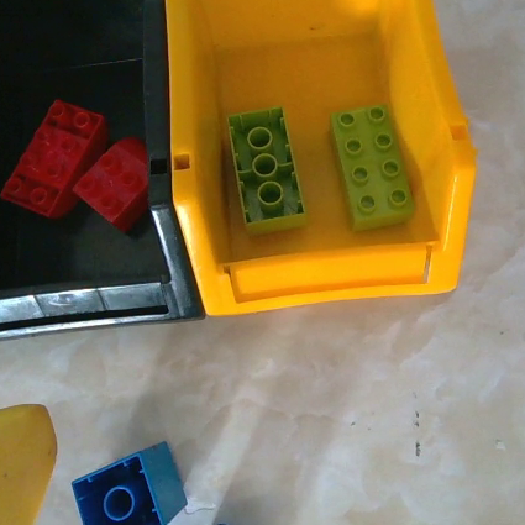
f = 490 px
[request] Horizontal alignment with the bins at [315, 288] requires moving which way, left or right? Tell me briefly.
[reply] From what I can see, right.
[request] Approach-axis distance from fingertips to the bins at [315, 288], please. Tell me briefly.
[reply] Something like 12.7cm.
[request] fingertips to the black bin at [80, 305], forward component along the gripper's axis only? Tell me briefly.
[reply] 12.4cm or so.
[request] I'm aiming for the black bin at [80, 305]: left or right from here? Tell me briefly.
[reply] It's left for the black bin at [80, 305].
